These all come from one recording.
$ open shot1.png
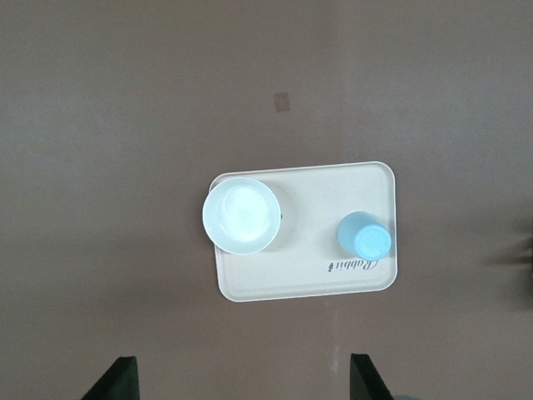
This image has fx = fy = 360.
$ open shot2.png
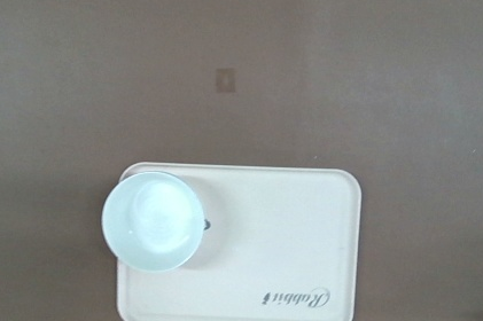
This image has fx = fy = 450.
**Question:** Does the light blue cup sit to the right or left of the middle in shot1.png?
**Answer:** right

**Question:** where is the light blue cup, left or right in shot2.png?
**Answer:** left

